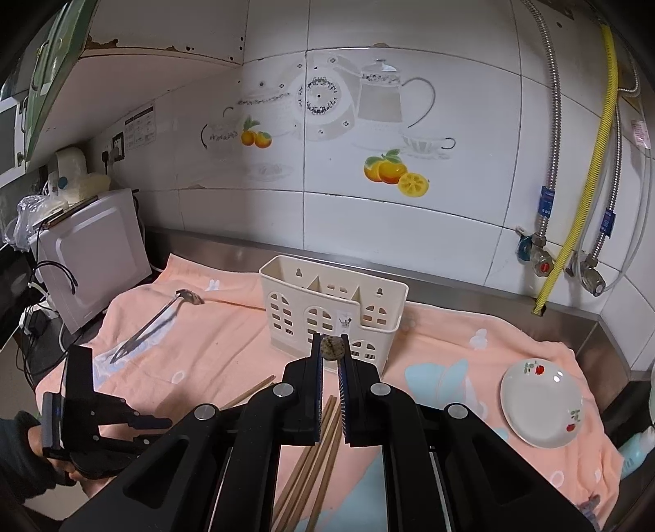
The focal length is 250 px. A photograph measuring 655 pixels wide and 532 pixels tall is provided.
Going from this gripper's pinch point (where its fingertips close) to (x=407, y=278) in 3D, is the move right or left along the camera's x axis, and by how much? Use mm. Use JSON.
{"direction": "right", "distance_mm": 128}

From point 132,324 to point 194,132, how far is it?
41.1 centimetres

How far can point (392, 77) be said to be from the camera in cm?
26.4

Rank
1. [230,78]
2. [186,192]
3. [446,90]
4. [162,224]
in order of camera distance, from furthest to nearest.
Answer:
[162,224]
[186,192]
[230,78]
[446,90]

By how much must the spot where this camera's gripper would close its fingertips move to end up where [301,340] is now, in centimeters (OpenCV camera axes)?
(-3.8, 5.3, 22.8)

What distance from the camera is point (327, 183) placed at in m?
0.382

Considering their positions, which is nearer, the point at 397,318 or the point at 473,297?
the point at 397,318

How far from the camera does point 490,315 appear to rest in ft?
1.178

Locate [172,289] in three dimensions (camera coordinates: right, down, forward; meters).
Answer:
(-0.346, 0.024, 0.492)

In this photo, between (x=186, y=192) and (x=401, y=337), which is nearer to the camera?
(x=401, y=337)

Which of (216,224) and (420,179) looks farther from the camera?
(216,224)

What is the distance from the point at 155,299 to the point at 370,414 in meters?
0.536

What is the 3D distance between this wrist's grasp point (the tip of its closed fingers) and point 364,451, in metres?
0.220

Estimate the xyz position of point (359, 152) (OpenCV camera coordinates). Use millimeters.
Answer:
(48, -188, 340)

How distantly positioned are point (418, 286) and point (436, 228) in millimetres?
97

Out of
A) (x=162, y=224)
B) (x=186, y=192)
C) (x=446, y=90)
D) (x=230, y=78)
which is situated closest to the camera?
(x=446, y=90)

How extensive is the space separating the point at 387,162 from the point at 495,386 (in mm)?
394

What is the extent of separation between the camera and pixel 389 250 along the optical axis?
0.403 meters

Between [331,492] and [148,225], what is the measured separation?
755 mm

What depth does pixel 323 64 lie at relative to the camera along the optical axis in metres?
0.279

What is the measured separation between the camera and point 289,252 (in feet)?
1.476

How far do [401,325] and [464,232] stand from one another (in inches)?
7.58

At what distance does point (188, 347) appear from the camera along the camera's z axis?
378 mm

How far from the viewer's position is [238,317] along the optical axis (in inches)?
17.89

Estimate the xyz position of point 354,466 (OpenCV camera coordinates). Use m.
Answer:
(0.032, 0.223, 0.237)

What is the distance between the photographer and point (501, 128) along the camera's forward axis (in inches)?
9.62

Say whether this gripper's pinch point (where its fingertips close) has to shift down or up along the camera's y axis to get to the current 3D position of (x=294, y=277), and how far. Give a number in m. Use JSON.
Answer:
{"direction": "up", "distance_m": 0.038}
